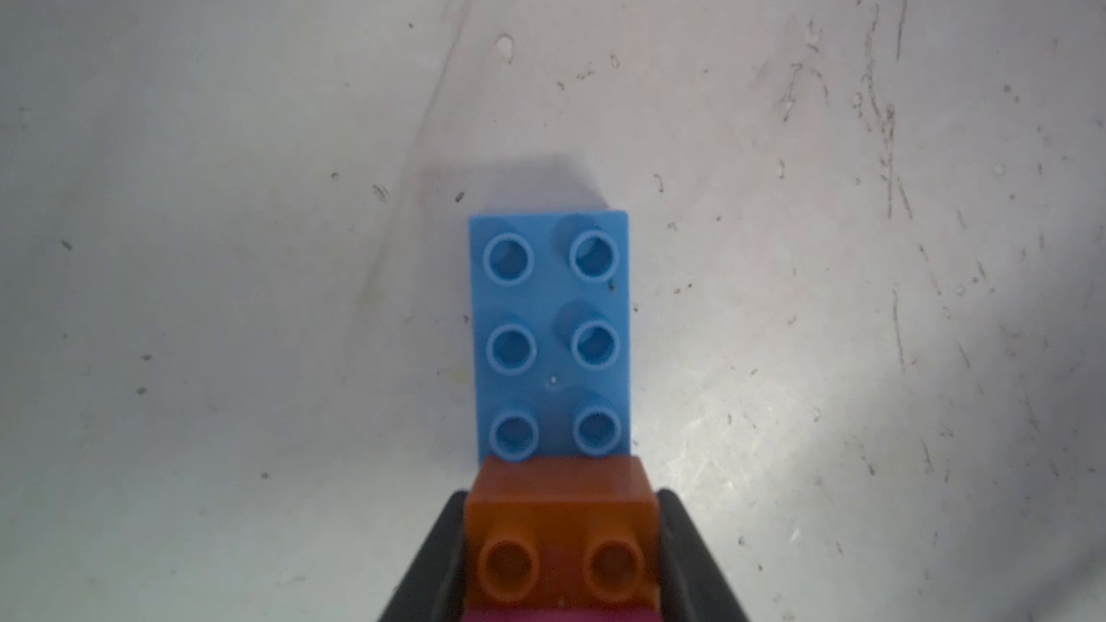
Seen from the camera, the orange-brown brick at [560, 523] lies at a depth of 78 mm.
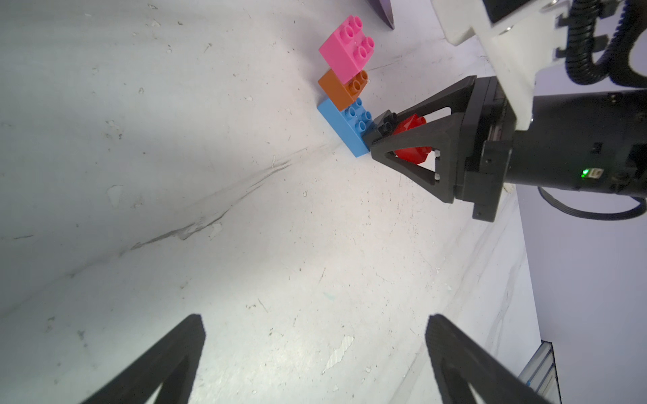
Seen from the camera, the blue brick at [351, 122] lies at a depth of 217 mm.
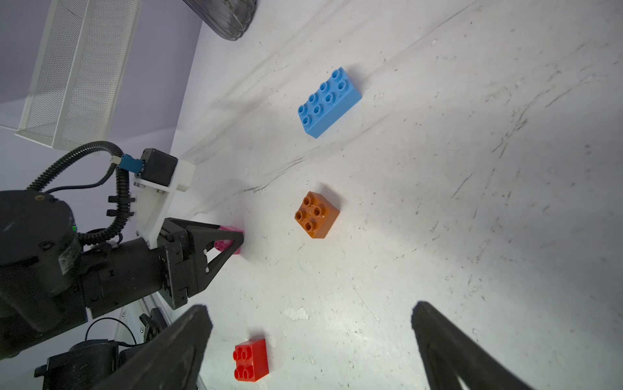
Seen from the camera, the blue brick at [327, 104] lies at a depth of 223 mm.
